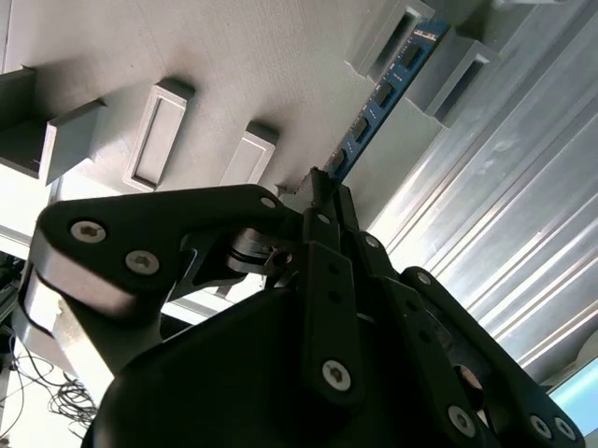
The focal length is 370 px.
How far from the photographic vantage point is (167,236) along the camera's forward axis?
0.273 feet

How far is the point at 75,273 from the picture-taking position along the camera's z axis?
68 mm

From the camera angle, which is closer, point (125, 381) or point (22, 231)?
point (125, 381)

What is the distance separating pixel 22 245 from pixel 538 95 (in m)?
0.33

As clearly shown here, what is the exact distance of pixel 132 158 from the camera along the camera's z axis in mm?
192

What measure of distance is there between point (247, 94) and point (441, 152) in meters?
0.11

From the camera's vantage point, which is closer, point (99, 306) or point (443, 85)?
point (99, 306)

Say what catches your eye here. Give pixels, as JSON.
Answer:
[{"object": "ram", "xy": [378, 98]}]

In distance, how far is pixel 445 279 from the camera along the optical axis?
0.829 ft

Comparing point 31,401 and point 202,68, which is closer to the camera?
point 202,68

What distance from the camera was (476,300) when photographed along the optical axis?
262 mm

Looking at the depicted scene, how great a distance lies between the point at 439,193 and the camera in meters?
0.22

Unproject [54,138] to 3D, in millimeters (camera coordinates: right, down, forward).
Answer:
(-106, -36, 159)

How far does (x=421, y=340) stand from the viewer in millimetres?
82

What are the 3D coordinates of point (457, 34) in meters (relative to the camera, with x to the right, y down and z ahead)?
(0.074, -0.087, 0.170)

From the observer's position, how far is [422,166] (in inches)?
8.25

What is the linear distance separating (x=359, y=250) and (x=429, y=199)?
0.389ft

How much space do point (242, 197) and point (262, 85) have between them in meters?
0.09
